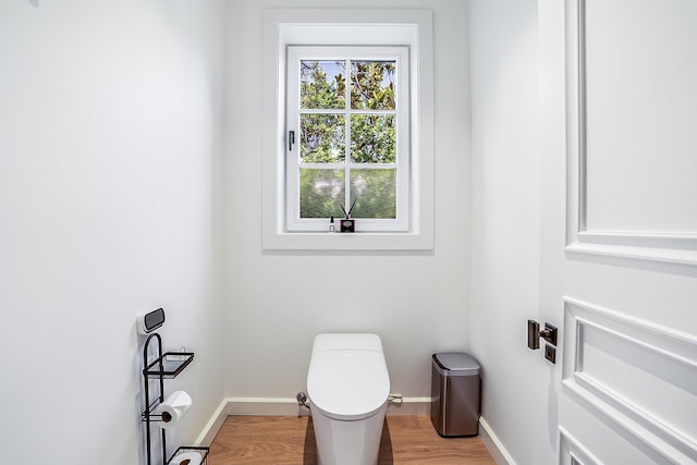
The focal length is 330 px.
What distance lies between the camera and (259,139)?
1.82 meters

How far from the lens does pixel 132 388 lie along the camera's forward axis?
101cm

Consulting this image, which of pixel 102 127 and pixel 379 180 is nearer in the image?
pixel 102 127

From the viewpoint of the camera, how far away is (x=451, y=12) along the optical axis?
1816mm

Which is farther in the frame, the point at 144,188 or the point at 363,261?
the point at 363,261

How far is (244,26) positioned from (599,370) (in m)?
2.13

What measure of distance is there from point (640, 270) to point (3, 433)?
4.17ft

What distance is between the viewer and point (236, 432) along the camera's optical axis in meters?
1.68

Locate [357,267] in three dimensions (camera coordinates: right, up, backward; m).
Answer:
(0.05, -0.19, -1.83)

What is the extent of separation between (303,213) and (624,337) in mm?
1634

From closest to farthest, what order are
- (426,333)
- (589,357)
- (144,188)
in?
(589,357)
(144,188)
(426,333)

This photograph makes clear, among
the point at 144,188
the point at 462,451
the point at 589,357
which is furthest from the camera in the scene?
the point at 462,451

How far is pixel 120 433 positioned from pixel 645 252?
1.39m

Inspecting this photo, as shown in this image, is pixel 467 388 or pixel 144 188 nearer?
pixel 144 188

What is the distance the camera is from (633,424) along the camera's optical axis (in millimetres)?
645

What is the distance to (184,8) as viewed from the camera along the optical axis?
1357 mm

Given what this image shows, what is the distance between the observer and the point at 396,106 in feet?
6.65

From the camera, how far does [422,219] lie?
5.95ft

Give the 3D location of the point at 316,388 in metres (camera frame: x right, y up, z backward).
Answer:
(-0.13, -0.61, -1.29)

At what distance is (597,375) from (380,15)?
6.17ft

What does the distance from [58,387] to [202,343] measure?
0.80 meters

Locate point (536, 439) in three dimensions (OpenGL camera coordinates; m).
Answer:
(0.68, -0.75, -1.19)

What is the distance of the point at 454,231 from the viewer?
6.01 ft
